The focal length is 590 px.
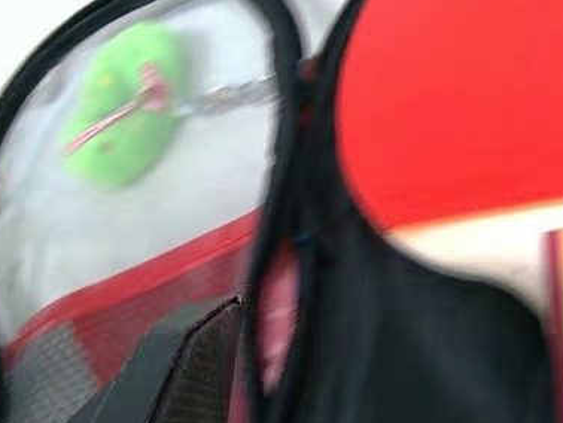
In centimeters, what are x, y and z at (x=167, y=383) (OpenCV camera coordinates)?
(-1.4, 2.1, 7.1)

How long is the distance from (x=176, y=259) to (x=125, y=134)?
0.077 metres

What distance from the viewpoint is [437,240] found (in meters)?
0.157

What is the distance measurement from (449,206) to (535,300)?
0.037 m

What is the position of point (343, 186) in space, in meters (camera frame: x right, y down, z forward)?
(0.019, -0.007, 0.182)

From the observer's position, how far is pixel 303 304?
17.0cm

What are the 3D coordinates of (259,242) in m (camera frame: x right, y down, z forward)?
(-0.006, 0.010, 0.183)

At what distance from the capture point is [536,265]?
0.137 metres

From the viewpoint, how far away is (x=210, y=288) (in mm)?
191

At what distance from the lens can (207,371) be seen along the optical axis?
8.5cm

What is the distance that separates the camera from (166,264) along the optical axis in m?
0.208

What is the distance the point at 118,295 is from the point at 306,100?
0.309 feet

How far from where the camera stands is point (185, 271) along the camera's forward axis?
20.1 cm

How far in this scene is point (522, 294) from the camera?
0.446ft

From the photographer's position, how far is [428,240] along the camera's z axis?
15.8 cm

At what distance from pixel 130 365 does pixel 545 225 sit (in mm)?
107
